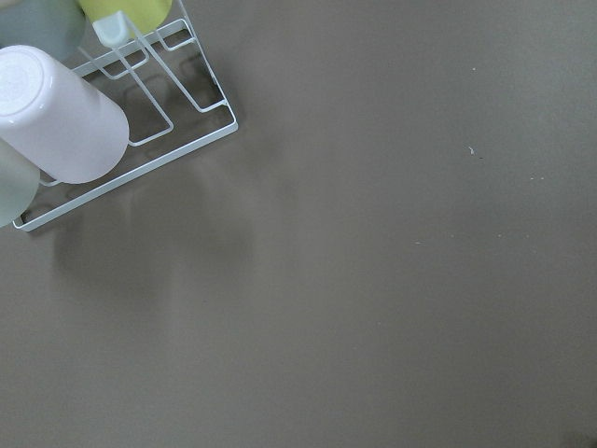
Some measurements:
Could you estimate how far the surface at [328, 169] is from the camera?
418 millimetres.
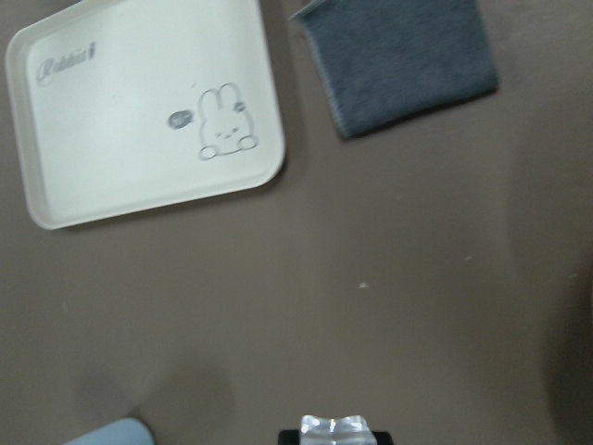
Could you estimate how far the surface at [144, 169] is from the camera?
424 millimetres.
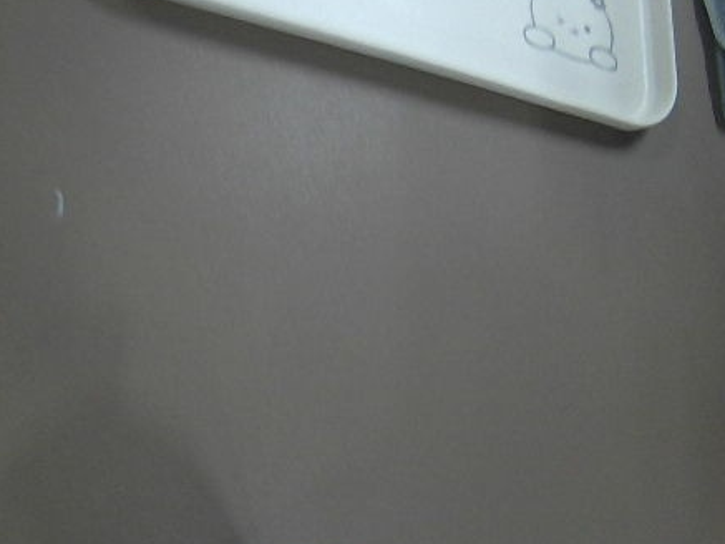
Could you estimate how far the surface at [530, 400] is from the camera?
342 millimetres.
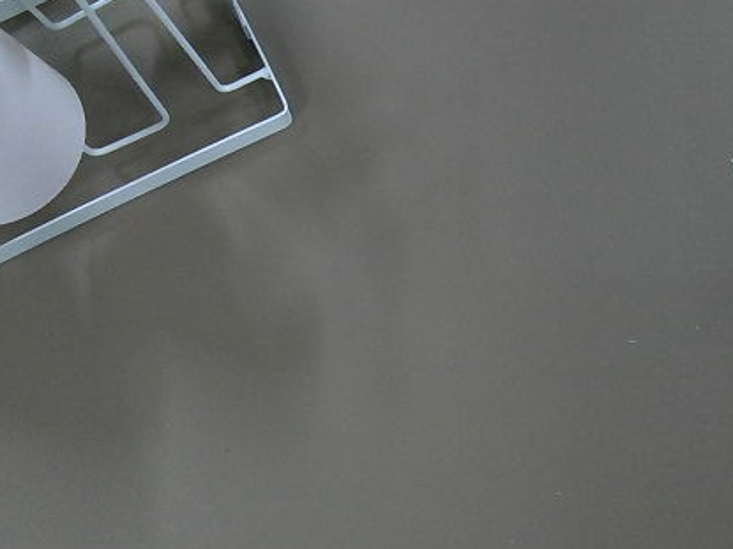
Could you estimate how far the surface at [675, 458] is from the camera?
375 millimetres.
